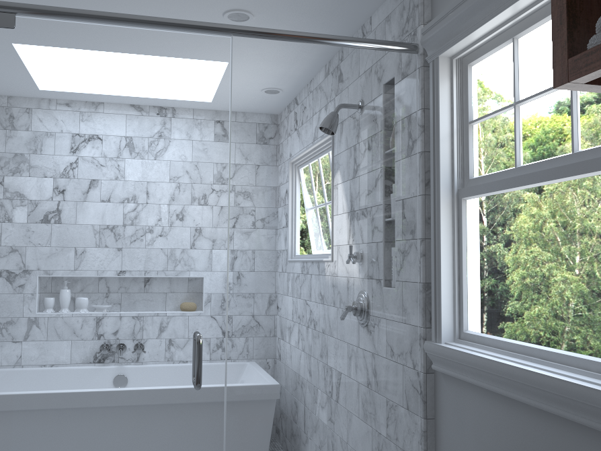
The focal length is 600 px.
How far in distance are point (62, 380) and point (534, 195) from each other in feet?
35.3

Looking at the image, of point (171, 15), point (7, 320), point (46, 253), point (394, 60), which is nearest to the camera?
point (171, 15)

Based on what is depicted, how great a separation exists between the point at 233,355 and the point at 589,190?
31.5 feet

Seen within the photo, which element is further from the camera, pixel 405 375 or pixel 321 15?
pixel 405 375

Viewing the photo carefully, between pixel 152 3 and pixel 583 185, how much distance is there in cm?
1200

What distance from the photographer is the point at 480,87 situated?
14.2m

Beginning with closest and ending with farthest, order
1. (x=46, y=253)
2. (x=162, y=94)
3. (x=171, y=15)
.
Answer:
(x=171, y=15) → (x=46, y=253) → (x=162, y=94)

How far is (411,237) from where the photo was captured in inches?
212

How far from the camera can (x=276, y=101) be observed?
7.28 m

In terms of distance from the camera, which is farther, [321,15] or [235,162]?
[235,162]

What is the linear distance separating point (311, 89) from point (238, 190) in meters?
1.47

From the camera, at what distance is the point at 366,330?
5.12 metres

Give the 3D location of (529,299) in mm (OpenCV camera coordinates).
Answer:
(4785, 1552, 12638)

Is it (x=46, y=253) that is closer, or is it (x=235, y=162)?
(x=46, y=253)

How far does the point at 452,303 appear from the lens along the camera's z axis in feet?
6.90

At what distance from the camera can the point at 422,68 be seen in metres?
2.25

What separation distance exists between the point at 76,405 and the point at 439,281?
3609 mm

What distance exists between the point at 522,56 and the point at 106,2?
13.1 m

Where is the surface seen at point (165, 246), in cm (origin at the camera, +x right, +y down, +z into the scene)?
(-143, 22, 628)

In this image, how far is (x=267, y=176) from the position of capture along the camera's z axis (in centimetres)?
711

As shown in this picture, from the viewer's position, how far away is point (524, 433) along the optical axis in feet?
5.50

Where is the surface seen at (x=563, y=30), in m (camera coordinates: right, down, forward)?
(0.45, -0.33, 1.02)

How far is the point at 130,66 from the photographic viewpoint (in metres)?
6.97
